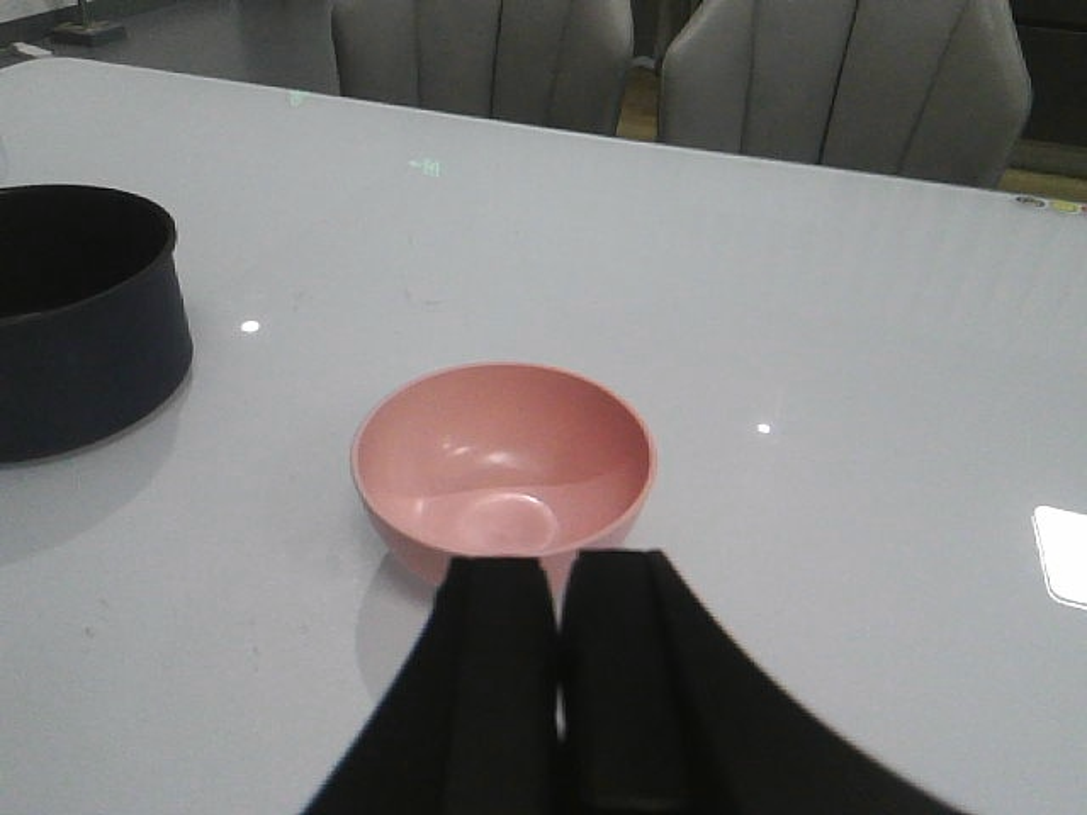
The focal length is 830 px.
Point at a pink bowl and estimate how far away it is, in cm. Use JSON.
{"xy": [488, 459], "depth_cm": 42.2}
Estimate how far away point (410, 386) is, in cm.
40.2
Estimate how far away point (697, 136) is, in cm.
120.3
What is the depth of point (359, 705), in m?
0.325
